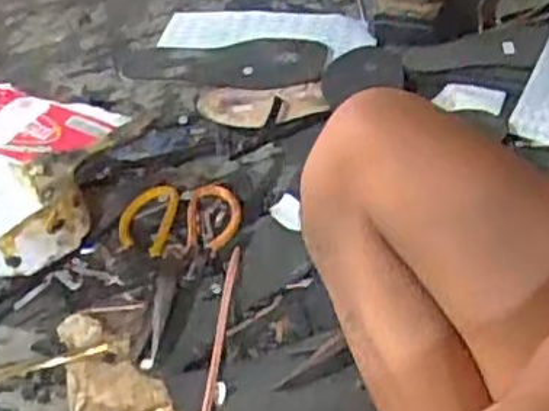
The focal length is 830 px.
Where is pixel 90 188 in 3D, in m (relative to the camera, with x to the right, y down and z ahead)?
(-0.188, -0.019, 0.858)

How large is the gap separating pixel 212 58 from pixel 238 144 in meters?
0.166

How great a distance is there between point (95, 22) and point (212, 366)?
58.5cm

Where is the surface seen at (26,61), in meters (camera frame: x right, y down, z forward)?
(-0.322, -0.188, 1.075)

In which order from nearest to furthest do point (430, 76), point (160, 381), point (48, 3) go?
point (160, 381)
point (430, 76)
point (48, 3)

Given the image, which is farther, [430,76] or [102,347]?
[430,76]

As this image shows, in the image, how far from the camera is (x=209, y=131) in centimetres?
95.9

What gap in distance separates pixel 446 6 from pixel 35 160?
23.53 inches

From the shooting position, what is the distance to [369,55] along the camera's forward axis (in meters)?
1.031

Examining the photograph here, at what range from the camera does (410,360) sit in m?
0.471

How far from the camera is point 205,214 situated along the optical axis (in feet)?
2.821

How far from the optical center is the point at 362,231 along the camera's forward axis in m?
0.485

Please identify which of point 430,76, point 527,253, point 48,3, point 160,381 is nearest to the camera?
point 527,253

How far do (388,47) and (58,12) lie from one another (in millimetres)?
459

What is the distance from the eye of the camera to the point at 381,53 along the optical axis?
1.021 metres

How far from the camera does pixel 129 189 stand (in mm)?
882

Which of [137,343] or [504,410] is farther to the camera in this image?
[137,343]

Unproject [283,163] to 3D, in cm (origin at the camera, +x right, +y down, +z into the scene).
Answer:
(1.1, -4.7, 90.8)

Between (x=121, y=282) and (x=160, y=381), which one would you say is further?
(x=121, y=282)

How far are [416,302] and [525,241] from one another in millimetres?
70

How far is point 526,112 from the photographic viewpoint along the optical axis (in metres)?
0.922

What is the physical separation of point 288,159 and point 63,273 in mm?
265

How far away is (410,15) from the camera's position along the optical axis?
1.072m
